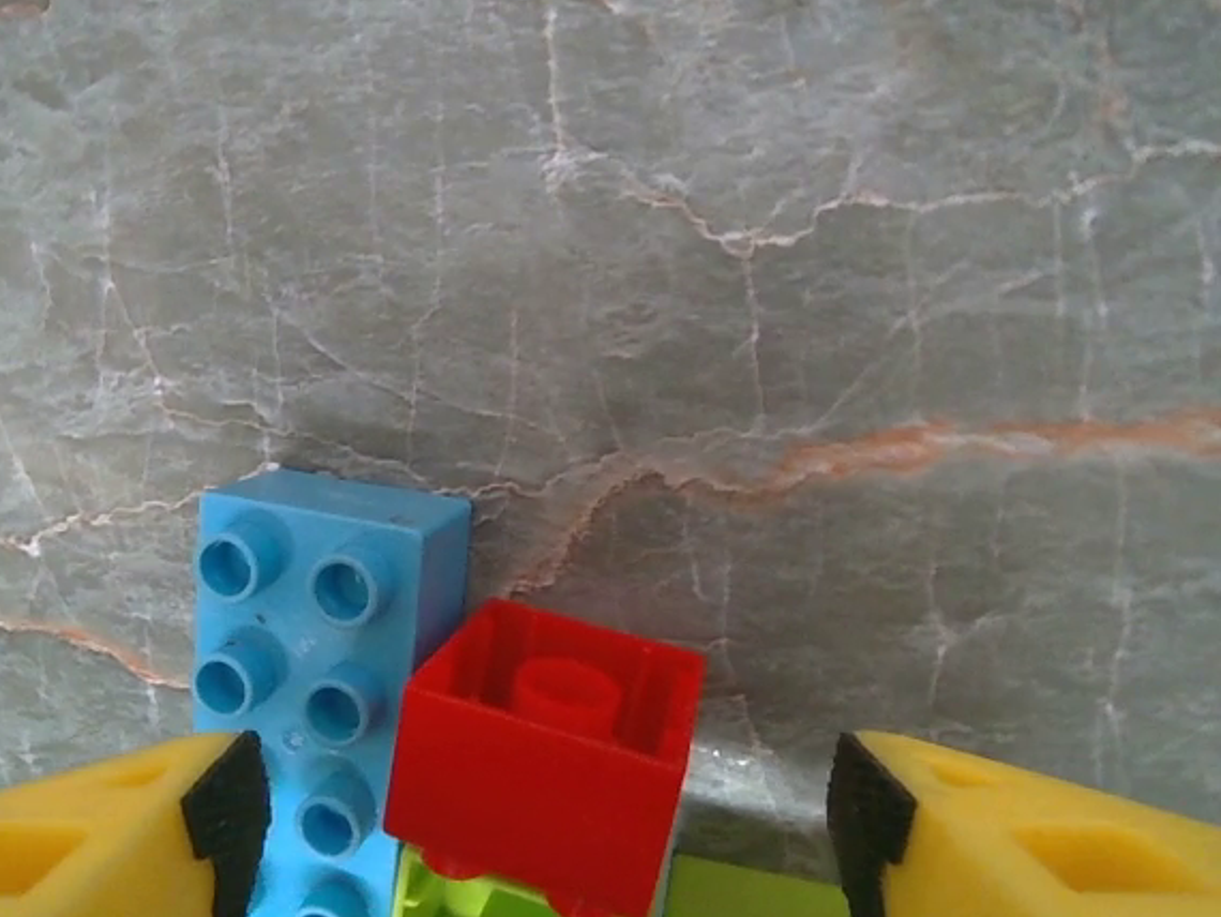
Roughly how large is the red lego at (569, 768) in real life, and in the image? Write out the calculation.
Actual size ≈ 3.1 cm
Opposite edges: (400, 723), (677, 798)
Size in pixels = √((677 - 400)² + (798 - 723)²) = 287 px
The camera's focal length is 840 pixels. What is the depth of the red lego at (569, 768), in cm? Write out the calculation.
Depth = focal length · actual size / size in pixels = 840 · 3.1 / 287 = 9.1 cm
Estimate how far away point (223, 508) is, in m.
0.108
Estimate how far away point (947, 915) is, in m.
0.069
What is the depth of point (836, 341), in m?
0.105
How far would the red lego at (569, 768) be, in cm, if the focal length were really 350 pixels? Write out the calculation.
Depth = focal length · actual size / size in pixels = 350 · 3.1 / 287 = 3.8 cm
